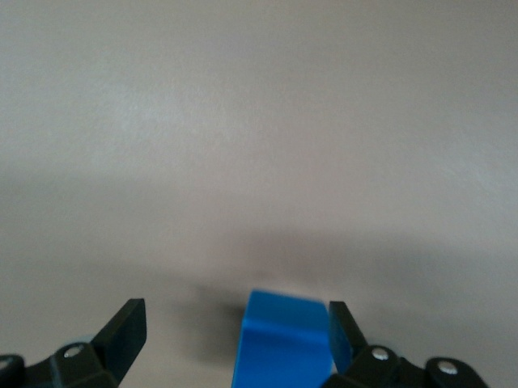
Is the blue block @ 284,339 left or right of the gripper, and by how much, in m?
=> About 0.023 m to the right, I think.
